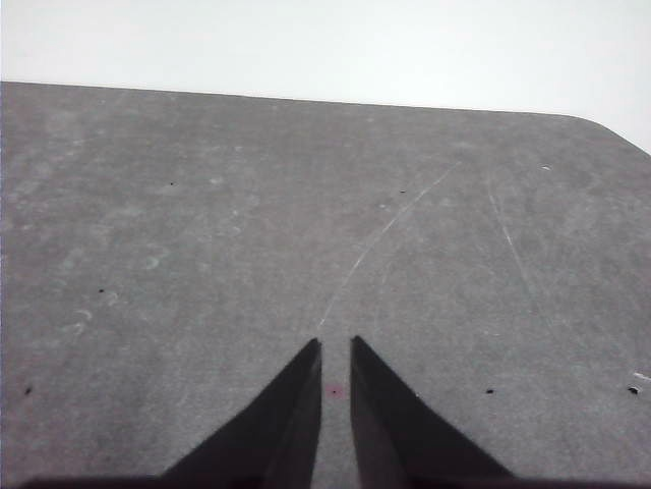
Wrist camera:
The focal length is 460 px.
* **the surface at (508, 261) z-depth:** 15 in
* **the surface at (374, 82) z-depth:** 27 in
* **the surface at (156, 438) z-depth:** 9 in
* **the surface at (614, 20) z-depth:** 25 in
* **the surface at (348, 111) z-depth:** 26 in
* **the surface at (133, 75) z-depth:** 25 in
